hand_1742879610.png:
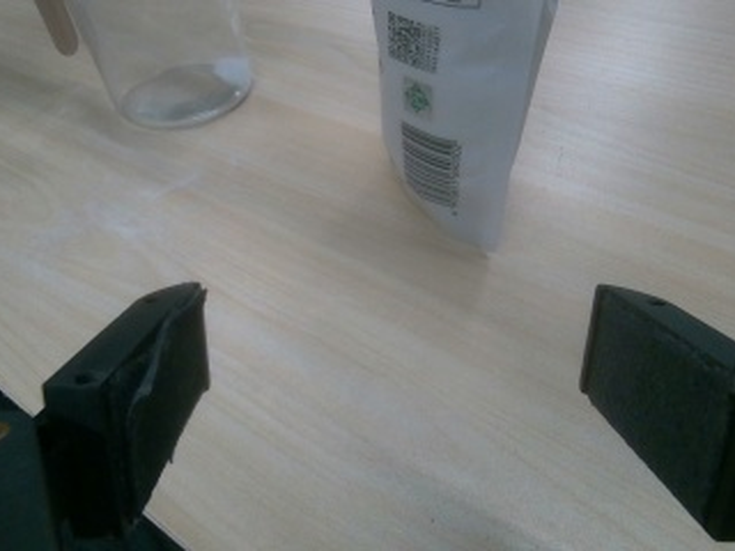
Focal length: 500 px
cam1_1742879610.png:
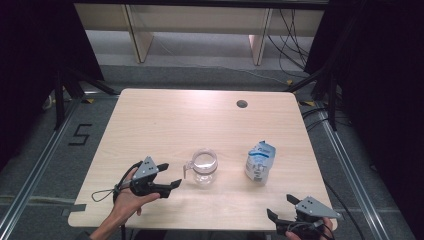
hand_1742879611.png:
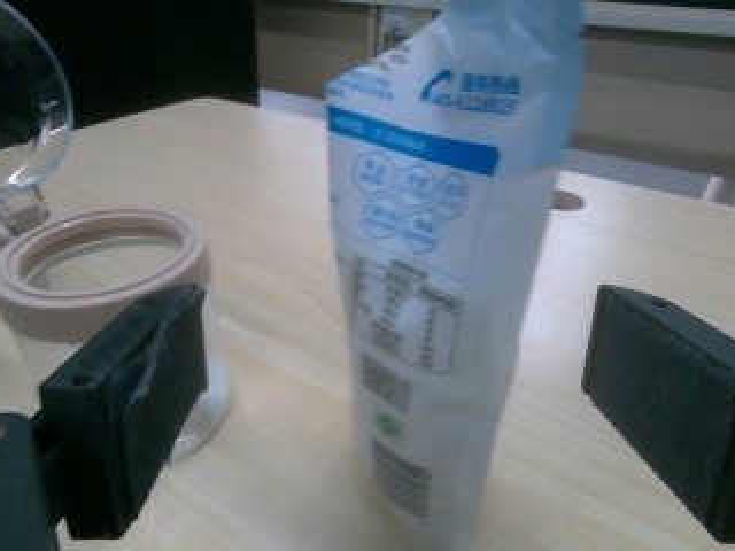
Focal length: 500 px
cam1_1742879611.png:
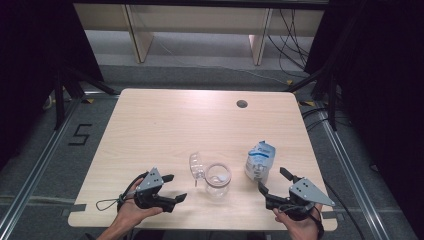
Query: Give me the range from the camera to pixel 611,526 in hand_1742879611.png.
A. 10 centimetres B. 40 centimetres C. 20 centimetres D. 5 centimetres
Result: C
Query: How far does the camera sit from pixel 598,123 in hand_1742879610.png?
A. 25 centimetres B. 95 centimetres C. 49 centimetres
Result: A
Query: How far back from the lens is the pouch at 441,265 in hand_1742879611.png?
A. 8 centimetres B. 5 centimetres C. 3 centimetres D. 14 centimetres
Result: D
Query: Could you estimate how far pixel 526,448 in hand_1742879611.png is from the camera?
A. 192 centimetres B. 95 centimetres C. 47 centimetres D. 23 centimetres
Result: D
